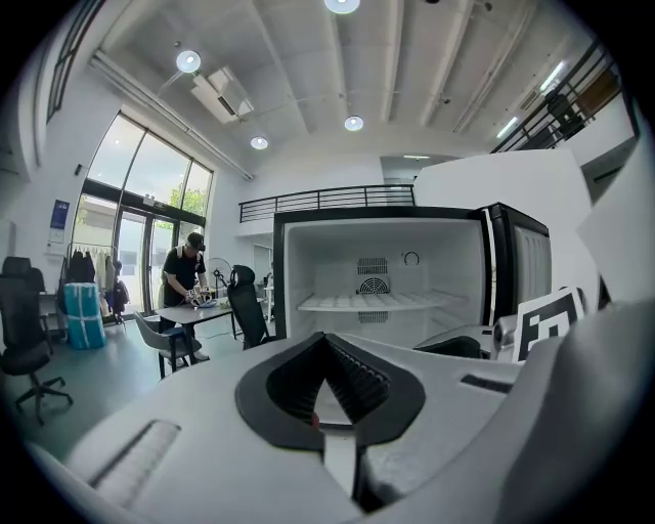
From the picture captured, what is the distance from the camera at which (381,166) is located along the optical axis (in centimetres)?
430.2

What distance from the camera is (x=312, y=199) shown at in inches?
186.01

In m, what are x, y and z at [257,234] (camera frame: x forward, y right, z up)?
(5.007, -2.356, 0.825)

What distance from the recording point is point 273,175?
492.4 centimetres

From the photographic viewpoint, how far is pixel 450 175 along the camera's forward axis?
2.566m

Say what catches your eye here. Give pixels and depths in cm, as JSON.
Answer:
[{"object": "white slatted shelf", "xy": [374, 303], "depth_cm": 31.2}]

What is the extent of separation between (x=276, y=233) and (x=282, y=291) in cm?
10.2

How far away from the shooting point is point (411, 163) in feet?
13.967

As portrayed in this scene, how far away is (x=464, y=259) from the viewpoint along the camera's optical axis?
0.874 ft

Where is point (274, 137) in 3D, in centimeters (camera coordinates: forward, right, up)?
(438.5, -177.2, 420.0)

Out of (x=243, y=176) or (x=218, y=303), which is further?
(x=243, y=176)

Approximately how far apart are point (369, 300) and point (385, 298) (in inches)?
1.72

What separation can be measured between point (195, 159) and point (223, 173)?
104.6cm

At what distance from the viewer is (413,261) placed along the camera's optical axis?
16.68 inches

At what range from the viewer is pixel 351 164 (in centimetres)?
444.3

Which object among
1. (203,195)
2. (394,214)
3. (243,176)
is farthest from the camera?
(243,176)

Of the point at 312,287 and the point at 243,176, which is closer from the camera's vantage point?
the point at 312,287

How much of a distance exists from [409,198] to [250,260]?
5.912 m
